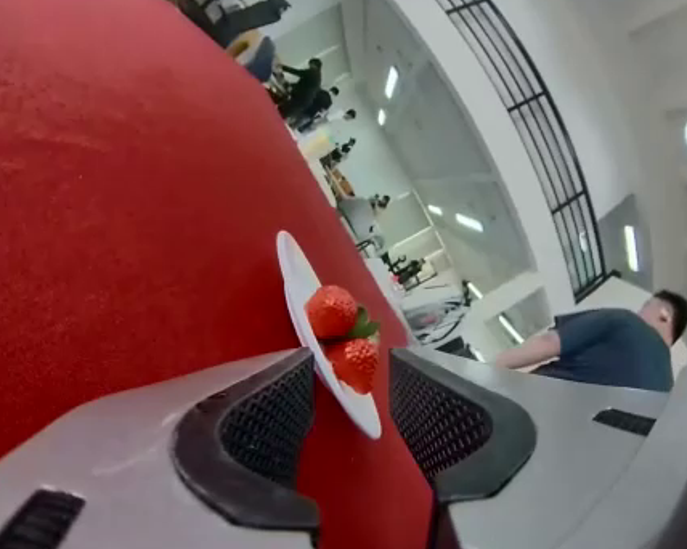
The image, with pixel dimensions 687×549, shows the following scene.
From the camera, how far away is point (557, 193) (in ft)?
8.161

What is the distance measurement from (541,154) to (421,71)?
2064mm

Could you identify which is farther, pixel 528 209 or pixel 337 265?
pixel 528 209

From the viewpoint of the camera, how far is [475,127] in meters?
2.222

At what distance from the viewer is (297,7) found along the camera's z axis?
2270 millimetres

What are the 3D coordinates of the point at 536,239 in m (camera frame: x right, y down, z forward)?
(2.471, -0.354, 2.601)

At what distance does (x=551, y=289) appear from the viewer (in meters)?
2.823

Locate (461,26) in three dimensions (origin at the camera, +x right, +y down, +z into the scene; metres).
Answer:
(1.464, -2.944, 1.828)

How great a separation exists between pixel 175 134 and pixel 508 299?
361.4cm

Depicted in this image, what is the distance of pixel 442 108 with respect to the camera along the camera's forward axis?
112.24 inches

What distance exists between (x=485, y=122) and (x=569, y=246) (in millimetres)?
2222

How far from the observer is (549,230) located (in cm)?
254.5

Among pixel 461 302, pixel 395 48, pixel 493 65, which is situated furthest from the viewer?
pixel 395 48

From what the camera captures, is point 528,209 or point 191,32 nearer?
point 191,32

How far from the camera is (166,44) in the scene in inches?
5.46

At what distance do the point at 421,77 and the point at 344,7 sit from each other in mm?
2049

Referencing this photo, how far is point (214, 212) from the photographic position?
0.500 ft

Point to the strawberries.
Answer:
[339, 329]
